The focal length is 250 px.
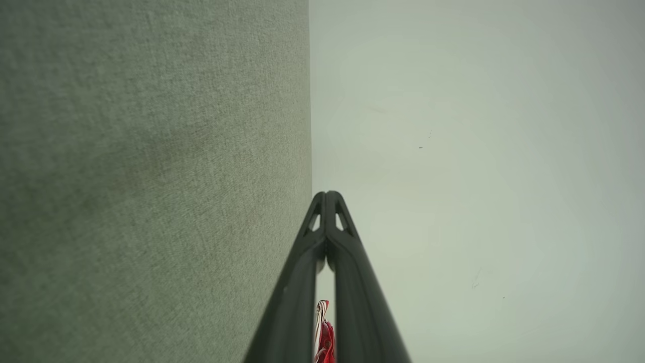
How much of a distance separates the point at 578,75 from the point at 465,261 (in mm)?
337

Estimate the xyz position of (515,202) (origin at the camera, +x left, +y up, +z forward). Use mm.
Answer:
(-329, -46, 401)

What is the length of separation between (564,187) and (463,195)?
171 millimetres

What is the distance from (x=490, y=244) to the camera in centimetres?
42.2

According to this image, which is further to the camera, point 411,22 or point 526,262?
point 526,262

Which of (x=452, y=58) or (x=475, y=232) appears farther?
(x=475, y=232)

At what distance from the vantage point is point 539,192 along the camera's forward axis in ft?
1.293

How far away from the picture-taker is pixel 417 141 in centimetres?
39.1

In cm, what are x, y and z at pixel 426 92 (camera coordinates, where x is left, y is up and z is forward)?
(-16.1, 12.6, 36.8)

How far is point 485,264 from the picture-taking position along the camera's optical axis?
43.4 cm

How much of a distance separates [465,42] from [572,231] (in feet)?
1.210

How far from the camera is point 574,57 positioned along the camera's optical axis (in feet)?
1.080

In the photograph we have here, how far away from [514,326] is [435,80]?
498 millimetres

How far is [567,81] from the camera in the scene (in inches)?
13.29

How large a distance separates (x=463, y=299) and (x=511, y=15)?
48.5cm

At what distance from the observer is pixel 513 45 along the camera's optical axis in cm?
33.7

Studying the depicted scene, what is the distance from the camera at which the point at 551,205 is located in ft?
1.321

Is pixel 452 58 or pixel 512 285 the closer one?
pixel 452 58

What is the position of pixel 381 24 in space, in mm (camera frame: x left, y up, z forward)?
(-94, 232, 371)

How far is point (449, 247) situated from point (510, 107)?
24.5 cm

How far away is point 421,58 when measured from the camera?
36.3cm
